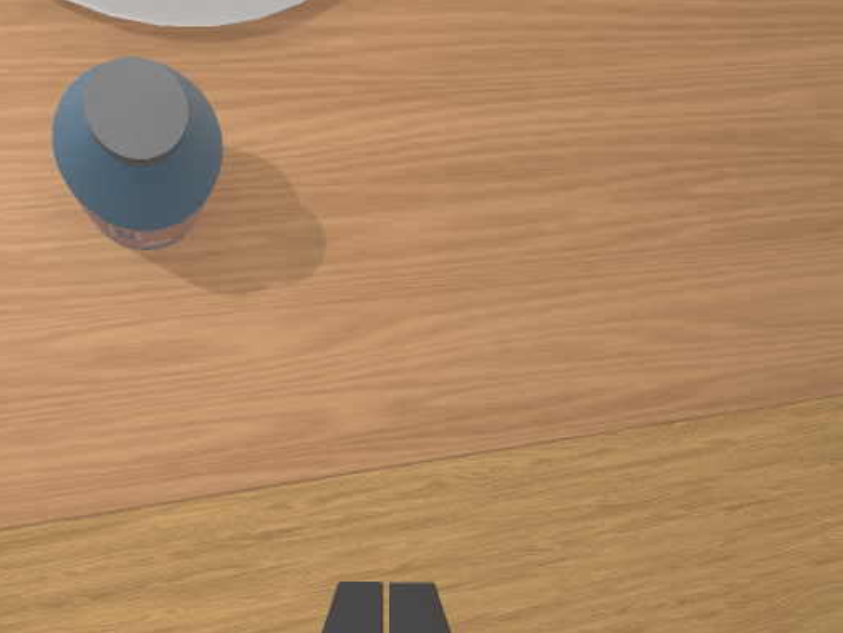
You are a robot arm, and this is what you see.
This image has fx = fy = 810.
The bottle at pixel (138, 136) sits 16.9 cm from the gripper's fingertips.
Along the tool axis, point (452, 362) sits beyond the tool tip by 31.7 cm.
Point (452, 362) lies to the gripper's right.
